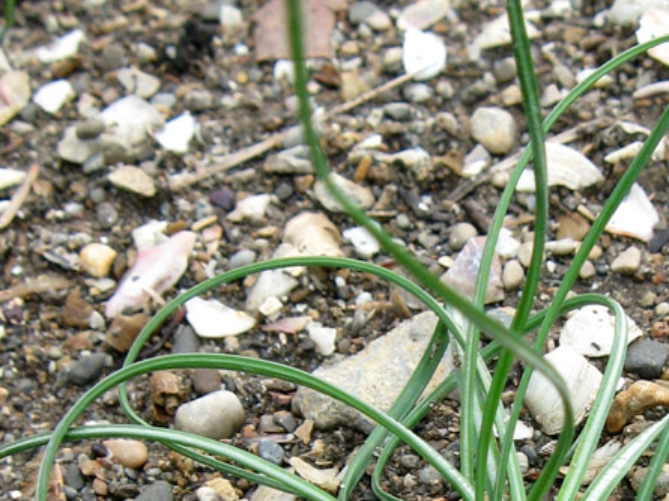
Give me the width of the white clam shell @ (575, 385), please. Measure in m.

0.014 m.

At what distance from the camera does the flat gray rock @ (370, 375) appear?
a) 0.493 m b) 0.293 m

b)

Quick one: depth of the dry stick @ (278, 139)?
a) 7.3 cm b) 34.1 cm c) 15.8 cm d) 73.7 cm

b)

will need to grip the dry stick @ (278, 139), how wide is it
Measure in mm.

3 mm.

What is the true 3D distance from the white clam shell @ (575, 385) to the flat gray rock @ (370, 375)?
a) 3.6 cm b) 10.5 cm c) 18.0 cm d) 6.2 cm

a)

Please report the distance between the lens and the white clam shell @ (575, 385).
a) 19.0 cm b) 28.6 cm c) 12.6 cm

b)

